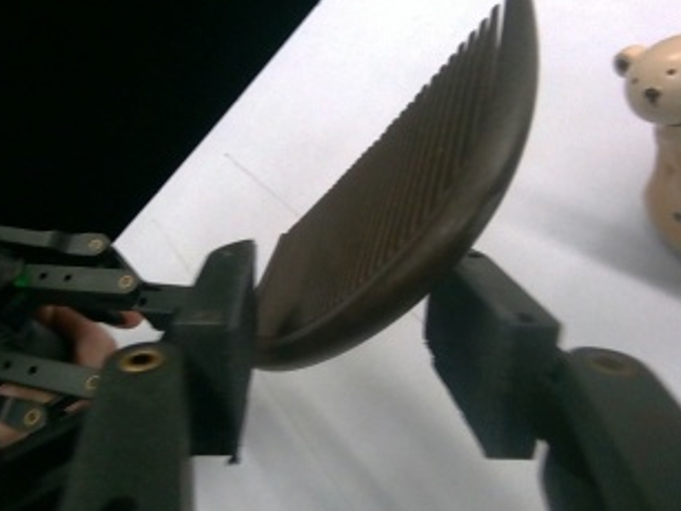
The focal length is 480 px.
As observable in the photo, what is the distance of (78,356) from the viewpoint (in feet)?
0.707

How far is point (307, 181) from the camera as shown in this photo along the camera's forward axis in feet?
1.203

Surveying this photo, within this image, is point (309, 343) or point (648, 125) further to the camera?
point (648, 125)

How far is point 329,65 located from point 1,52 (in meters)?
0.689

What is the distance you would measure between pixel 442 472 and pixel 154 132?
94.7 cm

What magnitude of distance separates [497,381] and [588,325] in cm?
17.0

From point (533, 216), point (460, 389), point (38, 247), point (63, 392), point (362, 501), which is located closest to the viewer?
point (460, 389)

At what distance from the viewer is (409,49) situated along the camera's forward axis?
37.3cm

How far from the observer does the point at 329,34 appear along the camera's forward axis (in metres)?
0.443

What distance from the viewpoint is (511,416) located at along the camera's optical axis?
77 mm

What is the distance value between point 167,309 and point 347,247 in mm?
96

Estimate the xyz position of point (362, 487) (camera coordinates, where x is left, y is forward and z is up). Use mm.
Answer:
(-11, 240, -115)

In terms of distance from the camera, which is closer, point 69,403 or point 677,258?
point 69,403

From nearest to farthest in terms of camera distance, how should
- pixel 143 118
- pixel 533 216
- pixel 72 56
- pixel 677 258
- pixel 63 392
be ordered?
pixel 63 392
pixel 677 258
pixel 533 216
pixel 72 56
pixel 143 118

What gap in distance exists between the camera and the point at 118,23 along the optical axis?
85.4 cm

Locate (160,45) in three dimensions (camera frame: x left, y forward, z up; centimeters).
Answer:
(35.3, 91.7, 41.2)

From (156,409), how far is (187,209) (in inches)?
15.77

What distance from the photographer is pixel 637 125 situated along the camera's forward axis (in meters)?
0.252

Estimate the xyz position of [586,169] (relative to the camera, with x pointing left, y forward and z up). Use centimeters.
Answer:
(-12.4, 25.5, 4.3)

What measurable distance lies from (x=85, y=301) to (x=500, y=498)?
189 millimetres

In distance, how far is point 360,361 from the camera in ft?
0.898

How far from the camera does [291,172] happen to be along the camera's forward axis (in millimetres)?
382

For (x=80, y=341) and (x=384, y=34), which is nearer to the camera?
(x=80, y=341)
